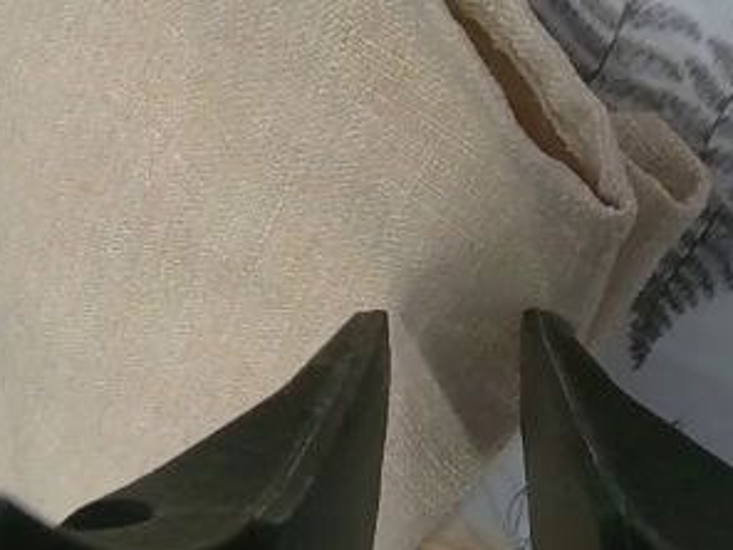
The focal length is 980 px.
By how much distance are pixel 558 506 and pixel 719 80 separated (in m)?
0.060

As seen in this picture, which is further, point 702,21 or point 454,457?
point 454,457

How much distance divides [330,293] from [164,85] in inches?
1.92

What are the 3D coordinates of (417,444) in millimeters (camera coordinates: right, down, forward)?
(9, 29, 168)

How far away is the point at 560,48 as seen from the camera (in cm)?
13.5

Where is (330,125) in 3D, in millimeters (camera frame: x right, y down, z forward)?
(-6, -24, 158)

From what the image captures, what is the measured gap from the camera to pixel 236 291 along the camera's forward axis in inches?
7.19

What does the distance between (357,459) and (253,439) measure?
0.023 meters

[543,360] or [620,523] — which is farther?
[543,360]

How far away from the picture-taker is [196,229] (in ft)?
0.604

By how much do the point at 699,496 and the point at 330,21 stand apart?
99mm

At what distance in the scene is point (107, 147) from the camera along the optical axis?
0.192 meters

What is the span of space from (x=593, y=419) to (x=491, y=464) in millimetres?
70

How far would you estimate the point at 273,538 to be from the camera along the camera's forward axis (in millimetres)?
70

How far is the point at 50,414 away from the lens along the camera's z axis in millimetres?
231

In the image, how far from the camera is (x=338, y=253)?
0.166m

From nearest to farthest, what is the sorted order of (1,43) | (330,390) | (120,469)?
(330,390) < (1,43) < (120,469)

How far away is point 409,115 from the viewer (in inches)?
5.82

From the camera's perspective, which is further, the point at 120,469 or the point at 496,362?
the point at 120,469

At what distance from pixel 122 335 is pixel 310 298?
5.3cm

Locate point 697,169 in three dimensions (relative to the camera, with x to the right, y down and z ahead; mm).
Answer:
(45, -14, 127)

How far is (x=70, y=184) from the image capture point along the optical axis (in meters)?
0.202

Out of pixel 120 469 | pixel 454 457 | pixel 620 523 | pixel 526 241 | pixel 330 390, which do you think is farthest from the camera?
pixel 120 469
